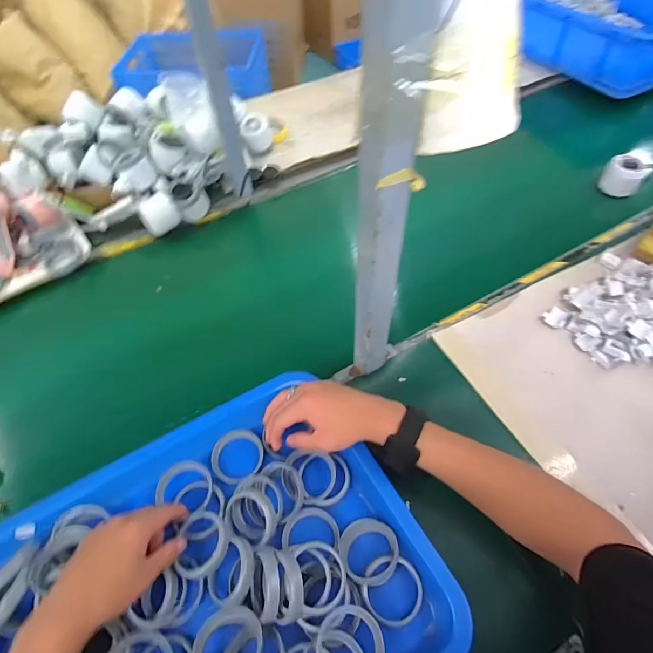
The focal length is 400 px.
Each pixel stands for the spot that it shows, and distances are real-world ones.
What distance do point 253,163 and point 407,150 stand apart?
579mm

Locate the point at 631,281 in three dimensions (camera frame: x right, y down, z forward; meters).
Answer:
(0.443, -0.065, 0.588)

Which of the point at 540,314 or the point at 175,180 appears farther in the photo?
the point at 175,180

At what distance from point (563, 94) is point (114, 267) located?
1142 mm

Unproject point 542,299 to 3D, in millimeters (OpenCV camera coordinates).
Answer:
(315, -40, 591)

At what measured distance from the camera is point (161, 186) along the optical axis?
720mm

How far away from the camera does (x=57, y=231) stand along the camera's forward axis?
0.703 meters

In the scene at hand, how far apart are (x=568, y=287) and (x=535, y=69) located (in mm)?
763

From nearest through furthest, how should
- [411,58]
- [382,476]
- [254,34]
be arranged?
[411,58] → [382,476] → [254,34]

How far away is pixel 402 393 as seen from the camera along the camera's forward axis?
525 mm

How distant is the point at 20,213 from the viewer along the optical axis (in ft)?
2.220

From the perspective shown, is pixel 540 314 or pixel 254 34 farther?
pixel 254 34

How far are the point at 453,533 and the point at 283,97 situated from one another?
96.1 cm

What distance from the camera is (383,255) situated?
13.87 inches

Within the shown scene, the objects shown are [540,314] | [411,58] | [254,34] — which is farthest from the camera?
[254,34]

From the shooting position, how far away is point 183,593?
0.394m

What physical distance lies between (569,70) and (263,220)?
0.840 m

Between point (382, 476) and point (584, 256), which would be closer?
point (382, 476)

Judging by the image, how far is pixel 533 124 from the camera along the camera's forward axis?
1118 millimetres

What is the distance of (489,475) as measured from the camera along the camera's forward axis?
1.271 feet

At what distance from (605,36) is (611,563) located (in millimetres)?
1045

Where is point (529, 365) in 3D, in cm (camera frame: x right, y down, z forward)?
(27.4, 5.3, 54.6)

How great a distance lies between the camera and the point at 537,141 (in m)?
1.135
